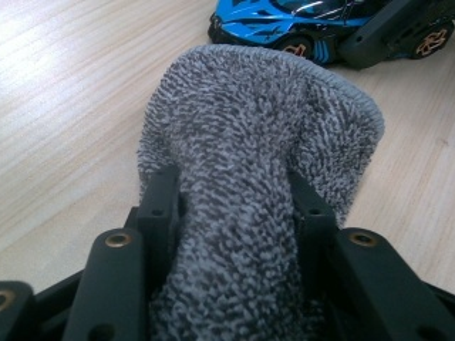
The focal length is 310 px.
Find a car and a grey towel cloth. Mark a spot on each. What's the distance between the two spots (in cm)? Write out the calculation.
Car: at (361, 31), depth: about 15.2 cm
Grey towel cloth: at (252, 115), depth: about 8.6 cm
Offset in the image plane: about 8.6 cm
Depth offset = 15.2 - 8.6 = 6.6 cm
Distance = sqrt(offset in the image plane^2 + depth offset^2) = sqrt(8.6^2 + 6.6^2) = 10.8 cm
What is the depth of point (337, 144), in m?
0.092
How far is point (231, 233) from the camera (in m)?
0.069
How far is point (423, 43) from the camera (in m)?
0.174
